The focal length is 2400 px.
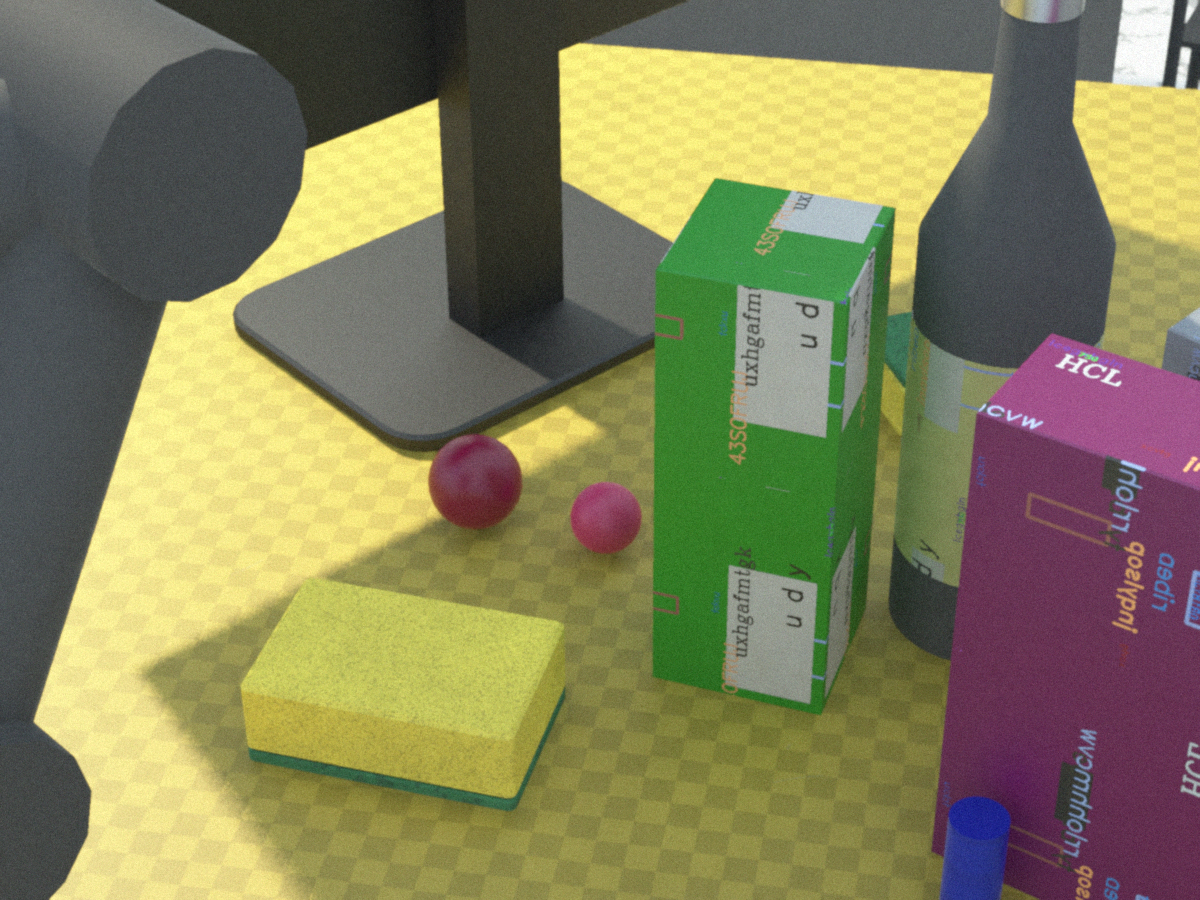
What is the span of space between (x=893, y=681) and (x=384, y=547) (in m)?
0.238

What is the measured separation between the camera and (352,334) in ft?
3.939

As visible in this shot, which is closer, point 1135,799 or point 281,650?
point 1135,799

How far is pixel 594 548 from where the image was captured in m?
1.059

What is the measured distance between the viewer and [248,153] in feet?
2.275

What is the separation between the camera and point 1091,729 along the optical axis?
84.0 centimetres

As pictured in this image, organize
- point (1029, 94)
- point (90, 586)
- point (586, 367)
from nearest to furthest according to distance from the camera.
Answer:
point (1029, 94)
point (90, 586)
point (586, 367)

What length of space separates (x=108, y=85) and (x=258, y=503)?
0.461 m

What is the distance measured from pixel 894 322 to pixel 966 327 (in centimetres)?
24.4

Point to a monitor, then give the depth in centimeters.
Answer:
[501, 206], 116.5 centimeters

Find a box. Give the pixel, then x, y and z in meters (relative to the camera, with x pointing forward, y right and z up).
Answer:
[767,439], at (0.912, 0.064, 0.004)

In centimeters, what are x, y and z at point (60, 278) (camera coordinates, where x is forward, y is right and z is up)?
(69.0, -15.5, 4.9)

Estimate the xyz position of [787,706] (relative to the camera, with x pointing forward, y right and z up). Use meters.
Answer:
(0.985, 0.077, -0.105)

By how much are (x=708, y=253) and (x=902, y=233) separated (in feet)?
1.391

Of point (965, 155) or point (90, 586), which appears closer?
point (965, 155)

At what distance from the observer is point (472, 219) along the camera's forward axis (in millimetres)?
1158

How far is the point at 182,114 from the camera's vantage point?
0.670 meters

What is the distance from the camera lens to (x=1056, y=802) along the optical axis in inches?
34.16

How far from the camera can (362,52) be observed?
109.8cm
